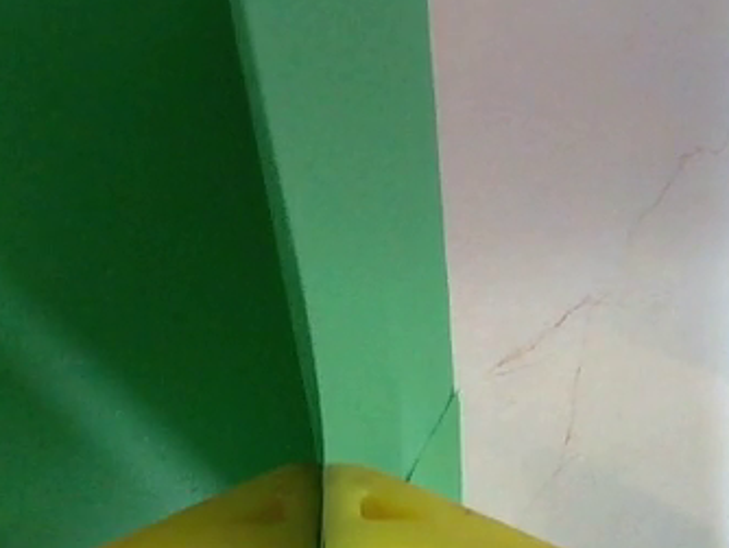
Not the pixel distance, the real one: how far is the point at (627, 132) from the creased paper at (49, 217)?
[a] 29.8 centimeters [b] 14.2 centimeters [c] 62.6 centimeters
[b]

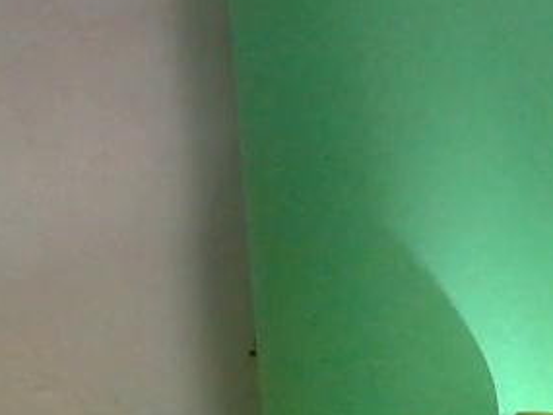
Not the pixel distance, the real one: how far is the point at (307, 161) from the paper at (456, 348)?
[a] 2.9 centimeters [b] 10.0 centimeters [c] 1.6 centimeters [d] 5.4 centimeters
[a]

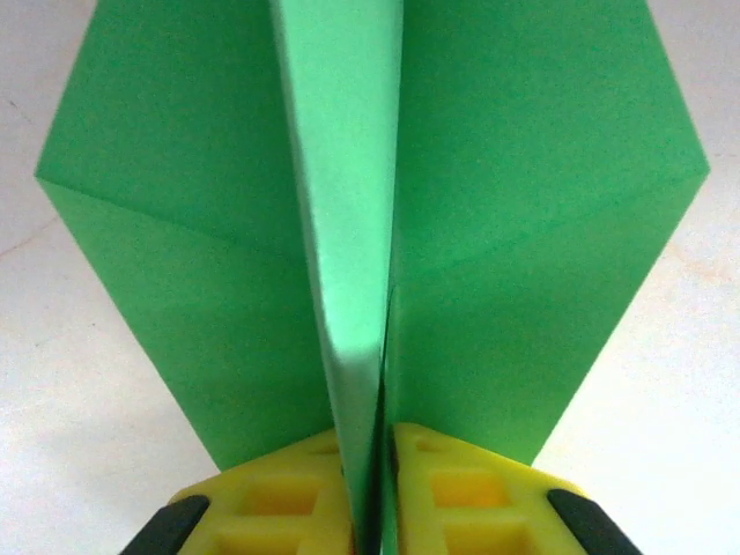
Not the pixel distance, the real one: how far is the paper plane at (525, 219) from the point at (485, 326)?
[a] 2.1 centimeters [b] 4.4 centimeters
[a]

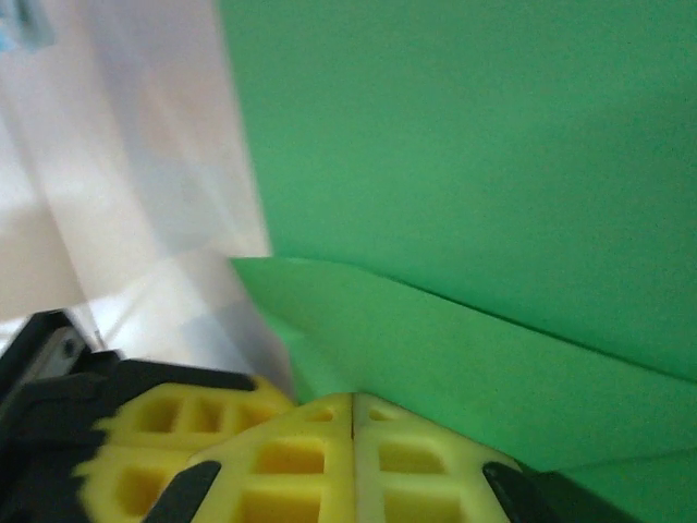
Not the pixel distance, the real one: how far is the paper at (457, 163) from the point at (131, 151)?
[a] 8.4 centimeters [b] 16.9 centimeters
[b]

